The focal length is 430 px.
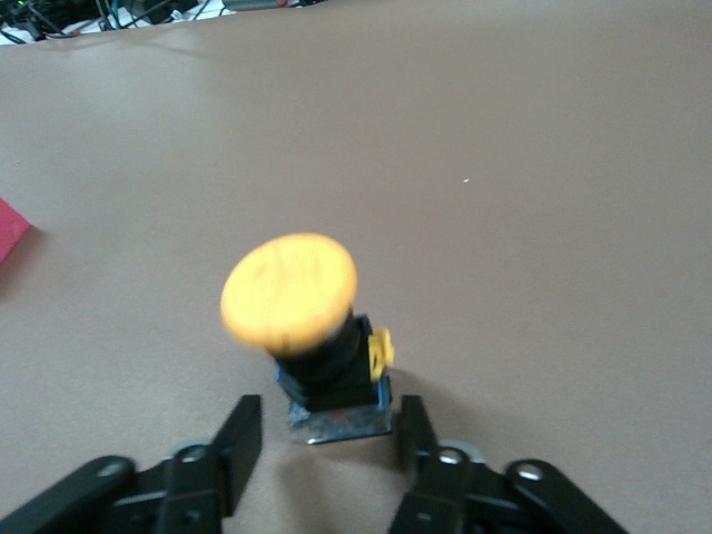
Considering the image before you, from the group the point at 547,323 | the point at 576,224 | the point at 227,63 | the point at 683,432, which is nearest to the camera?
the point at 683,432

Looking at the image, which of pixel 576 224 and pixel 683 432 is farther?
pixel 576 224

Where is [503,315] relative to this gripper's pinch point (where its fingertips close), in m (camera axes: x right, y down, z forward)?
(0.068, -0.045, 0.009)

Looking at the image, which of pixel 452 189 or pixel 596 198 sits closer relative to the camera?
pixel 596 198

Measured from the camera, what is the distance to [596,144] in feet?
0.740

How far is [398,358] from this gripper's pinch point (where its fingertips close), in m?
0.039

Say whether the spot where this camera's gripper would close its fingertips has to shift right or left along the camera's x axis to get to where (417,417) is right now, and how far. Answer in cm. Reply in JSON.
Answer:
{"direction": "right", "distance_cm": 2.9}

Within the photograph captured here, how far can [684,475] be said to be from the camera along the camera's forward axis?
12.5 centimetres

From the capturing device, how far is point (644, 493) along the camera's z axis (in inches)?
4.89

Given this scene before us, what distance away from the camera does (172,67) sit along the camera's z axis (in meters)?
0.477

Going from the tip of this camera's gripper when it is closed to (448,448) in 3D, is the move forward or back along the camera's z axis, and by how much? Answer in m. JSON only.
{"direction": "back", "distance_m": 0.044}

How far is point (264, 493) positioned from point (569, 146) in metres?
0.220

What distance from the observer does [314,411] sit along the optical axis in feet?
0.468

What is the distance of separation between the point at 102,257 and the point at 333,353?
0.215m

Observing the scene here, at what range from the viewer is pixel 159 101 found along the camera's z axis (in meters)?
0.419

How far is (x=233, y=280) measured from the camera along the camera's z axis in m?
0.116

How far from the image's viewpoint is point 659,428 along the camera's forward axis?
5.27 inches

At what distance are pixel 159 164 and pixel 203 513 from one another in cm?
30.6

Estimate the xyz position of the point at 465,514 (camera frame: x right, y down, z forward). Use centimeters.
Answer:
(2.5, 5.7, 10.1)

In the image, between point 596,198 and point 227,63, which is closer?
point 596,198

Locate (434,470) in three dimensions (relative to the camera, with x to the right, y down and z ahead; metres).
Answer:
(0.019, 0.051, 0.110)

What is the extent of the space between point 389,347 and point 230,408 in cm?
7.7

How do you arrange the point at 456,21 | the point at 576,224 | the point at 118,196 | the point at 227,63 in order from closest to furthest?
the point at 576,224, the point at 118,196, the point at 456,21, the point at 227,63

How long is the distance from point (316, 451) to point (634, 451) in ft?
0.341

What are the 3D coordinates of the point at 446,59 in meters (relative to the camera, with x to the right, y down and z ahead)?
(0.067, -0.163, 0.328)

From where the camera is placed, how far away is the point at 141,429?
18.0 cm

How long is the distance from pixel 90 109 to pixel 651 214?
20.22 inches
